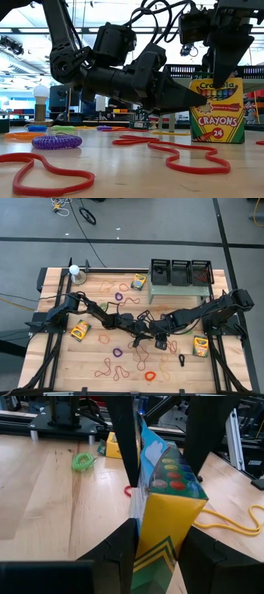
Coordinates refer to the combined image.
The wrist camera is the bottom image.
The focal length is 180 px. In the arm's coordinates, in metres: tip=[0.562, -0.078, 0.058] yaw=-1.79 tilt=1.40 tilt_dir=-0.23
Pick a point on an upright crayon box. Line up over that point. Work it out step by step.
Upright crayon box: pixel (167, 508)
Where the gripper would land: (155, 527)
Error right in the image ≈ -0.001 m
Error up in the image ≈ -0.024 m (as if seen from straight overhead; perspective puts the point's pixel above the landing spot)
Image right, in the arm's axes = (cos(yaw), sin(yaw)) = (cos(-1.79), sin(-1.79)) = (-0.217, -0.976)
Image up, in the arm's axes = (-sin(yaw), cos(yaw)) = (0.976, -0.217)
Move = error right × image right + error up × image up = -0.001 × (-0.217, -0.976) + (-0.024) × (0.976, -0.217) = (-0.023, 0.006) m
Target = tip + move = (0.562, -0.078) + (-0.023, 0.006) = (0.539, -0.072) m
Length of the move = √((-0.023)² + 0.006²) = 0.024 m
Lined up before moving (within 0.02 m)? 0.024 ≥ 0.02, so no
